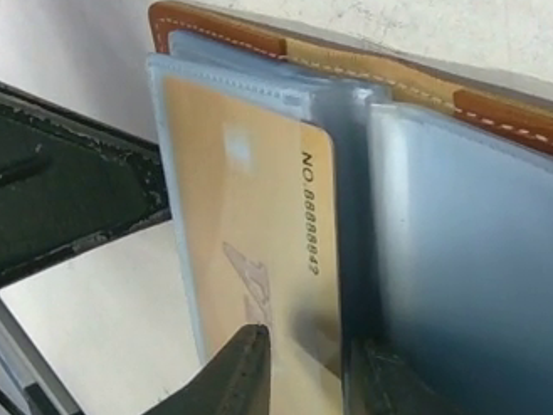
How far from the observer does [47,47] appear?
0.266m

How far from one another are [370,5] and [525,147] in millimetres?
39

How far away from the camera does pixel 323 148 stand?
0.124m

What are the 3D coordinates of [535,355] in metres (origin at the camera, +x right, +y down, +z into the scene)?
(0.038, 0.022, 0.105)

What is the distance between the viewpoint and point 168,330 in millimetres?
265

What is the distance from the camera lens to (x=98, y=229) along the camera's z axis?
185 mm

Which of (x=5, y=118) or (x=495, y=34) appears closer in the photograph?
(x=495, y=34)

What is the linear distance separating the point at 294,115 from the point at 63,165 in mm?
77

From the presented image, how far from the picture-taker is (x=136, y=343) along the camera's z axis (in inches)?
12.05

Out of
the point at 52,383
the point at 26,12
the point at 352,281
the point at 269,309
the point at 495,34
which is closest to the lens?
the point at 495,34

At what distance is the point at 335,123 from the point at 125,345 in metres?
0.222

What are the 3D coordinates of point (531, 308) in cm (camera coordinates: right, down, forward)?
(3.7, 1.5, 10.3)

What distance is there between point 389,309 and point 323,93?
0.133 feet

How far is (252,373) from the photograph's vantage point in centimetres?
11.5

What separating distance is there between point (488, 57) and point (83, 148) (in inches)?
4.24

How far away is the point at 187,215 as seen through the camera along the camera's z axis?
6.88 inches

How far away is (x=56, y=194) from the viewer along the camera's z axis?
18.2 cm

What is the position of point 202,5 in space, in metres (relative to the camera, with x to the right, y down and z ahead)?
(-0.016, -0.045, 0.170)

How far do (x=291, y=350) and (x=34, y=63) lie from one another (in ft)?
0.595

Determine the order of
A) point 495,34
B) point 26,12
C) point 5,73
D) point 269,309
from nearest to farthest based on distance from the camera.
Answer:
1. point 495,34
2. point 269,309
3. point 26,12
4. point 5,73

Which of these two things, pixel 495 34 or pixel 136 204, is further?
pixel 136 204

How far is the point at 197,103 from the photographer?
0.152 meters

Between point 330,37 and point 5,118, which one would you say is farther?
point 5,118
